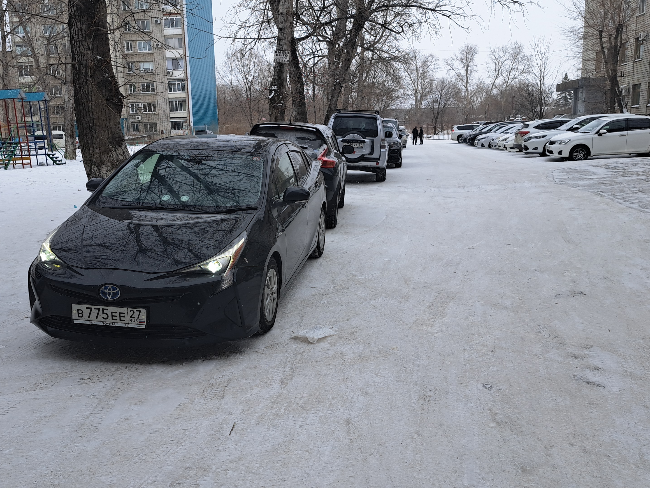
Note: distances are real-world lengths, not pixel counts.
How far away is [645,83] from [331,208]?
4119cm

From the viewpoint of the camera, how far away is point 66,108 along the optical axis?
1119 inches

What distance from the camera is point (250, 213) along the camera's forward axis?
15.4ft

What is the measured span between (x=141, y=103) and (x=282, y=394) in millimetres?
75340

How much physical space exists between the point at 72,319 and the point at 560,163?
1968cm

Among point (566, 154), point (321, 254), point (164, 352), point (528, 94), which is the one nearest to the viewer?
point (164, 352)

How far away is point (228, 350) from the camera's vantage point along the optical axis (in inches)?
171

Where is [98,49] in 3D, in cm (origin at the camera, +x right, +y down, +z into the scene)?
(-315, -270, 805)

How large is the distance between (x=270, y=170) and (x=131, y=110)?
6936 centimetres

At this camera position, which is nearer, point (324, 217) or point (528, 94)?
point (324, 217)

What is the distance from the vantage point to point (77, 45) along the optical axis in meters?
7.92

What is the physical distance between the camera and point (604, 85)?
44.5 meters

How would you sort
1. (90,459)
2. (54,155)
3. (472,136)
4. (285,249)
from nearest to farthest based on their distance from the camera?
(90,459)
(285,249)
(54,155)
(472,136)

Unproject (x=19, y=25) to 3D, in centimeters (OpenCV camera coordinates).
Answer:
(-1319, -944, 2477)

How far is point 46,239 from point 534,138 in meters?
23.8

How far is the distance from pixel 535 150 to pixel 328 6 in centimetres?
1169

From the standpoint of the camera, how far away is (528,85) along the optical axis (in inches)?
2697

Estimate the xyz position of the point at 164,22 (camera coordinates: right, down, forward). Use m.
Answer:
(-19.16, -26.31, 69.61)

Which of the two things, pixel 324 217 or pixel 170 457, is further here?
pixel 324 217

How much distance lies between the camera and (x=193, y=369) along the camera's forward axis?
3.98 m

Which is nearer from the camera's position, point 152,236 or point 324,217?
point 152,236

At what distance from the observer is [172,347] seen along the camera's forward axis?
4.07 m

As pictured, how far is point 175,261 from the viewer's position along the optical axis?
3.98 m
